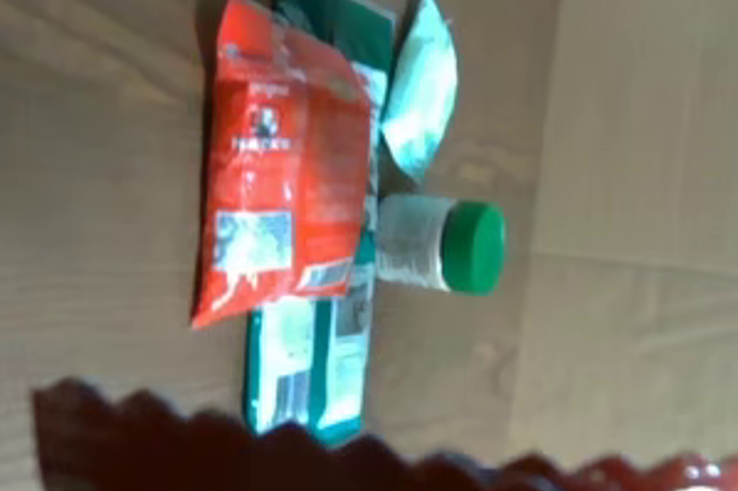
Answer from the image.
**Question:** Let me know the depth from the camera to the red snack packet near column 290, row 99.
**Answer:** 16 in, roughly.

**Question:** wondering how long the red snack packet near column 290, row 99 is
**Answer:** My estimate is 6 in.

